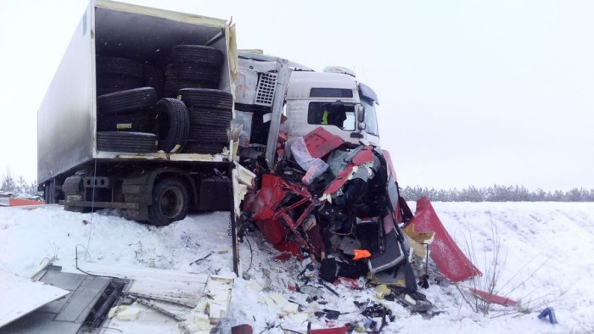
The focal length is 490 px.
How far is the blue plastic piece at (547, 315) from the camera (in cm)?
644.9
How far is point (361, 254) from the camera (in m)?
7.441
